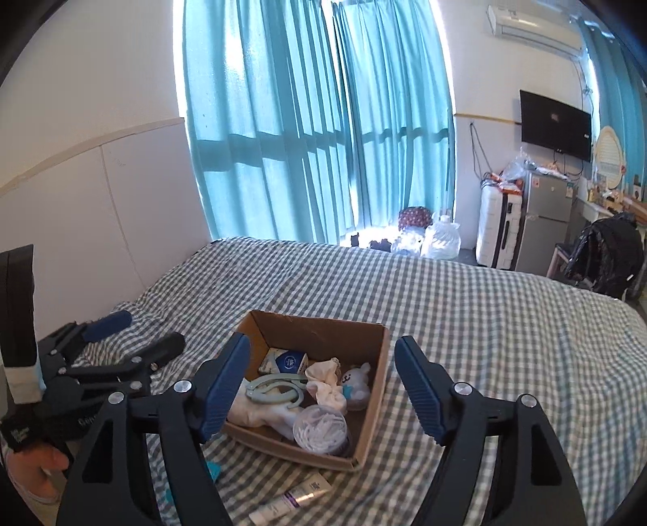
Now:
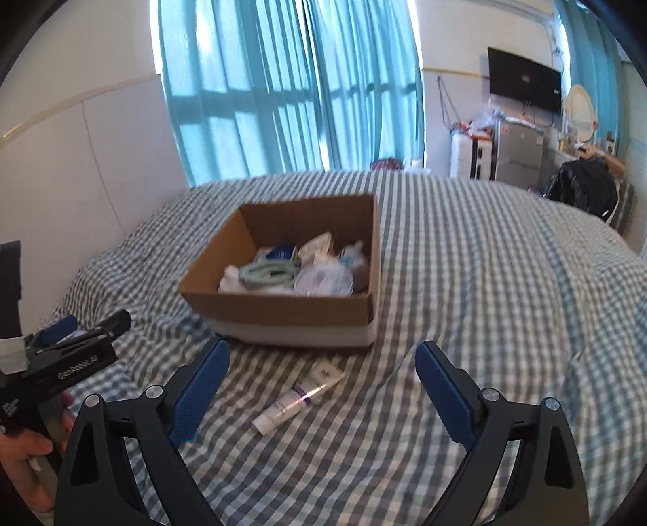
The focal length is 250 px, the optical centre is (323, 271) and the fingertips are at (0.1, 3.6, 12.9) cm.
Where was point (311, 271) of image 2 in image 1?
[312, 408]
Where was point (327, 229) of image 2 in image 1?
[335, 354]
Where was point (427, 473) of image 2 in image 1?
out of view
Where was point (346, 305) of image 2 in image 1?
[334, 461]
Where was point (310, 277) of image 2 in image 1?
[310, 413]
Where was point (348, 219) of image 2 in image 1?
[358, 343]
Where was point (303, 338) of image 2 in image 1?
[299, 457]
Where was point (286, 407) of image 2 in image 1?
[277, 508]
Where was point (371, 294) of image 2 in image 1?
[356, 458]
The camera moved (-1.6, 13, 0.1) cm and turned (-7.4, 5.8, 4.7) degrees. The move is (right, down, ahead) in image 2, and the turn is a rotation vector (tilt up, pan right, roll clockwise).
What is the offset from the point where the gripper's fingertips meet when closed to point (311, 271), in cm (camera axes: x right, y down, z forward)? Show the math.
In image 1: (312, 408)
Lens distortion: too large to triangulate
Depth ≈ 26.4 cm
Right of the camera = (x - centre x) * depth / focal length = (311 - 323) * 26.4 / 250 = -1.3 cm
Down from the camera = (y - centre y) * depth / focal length = (271 - 271) * 26.4 / 250 = 0.0 cm
From the fingertips = (right, down, depth) - fingertips = (-1.3, 0.0, 26.4) - (0.1, 3.6, 12.9) = (-1.4, -3.6, 13.5) cm
Would closing now pinch that exact spot? no
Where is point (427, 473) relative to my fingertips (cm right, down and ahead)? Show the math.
In image 1: out of view, so can't triangulate
Depth ≈ 14.4 cm
Right of the camera ≈ 8.8 cm
Down from the camera ≈ 16.9 cm
From the fingertips = (right, down, depth) - fingertips = (8.8, 16.9, 14.4) - (0.1, 3.6, 12.9) = (8.7, 13.3, 1.5) cm
Would closing now pinch that exact spot? no
